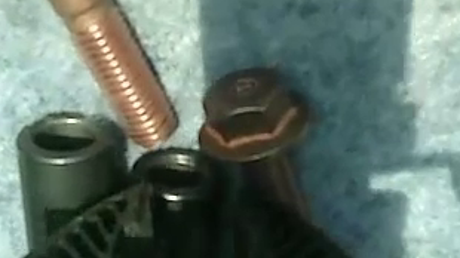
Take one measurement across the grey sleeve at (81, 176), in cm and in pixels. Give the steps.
True size ~ 1.9 cm
Opposite edges: (21, 183), (128, 171)
Apparent size = sqrt((128 - 21)**2 + (183 - 171)**2) = 108 px
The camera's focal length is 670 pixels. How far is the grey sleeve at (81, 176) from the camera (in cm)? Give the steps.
Distance = focal length * true size / apparent size = 670 * 1.9 / 108 = 11.8 cm
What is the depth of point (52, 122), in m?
0.127
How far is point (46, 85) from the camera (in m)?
0.126
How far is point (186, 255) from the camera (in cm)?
11.6
